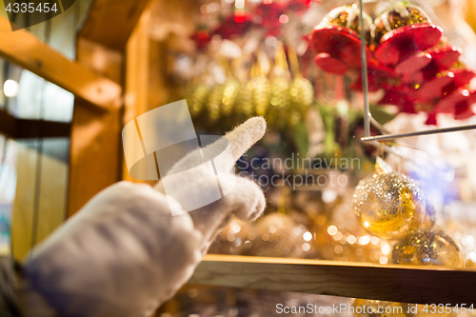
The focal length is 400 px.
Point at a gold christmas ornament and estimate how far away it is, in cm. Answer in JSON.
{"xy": [388, 205], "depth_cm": 40.5}
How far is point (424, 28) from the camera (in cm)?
40.9
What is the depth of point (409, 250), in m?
0.41
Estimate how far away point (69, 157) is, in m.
0.57
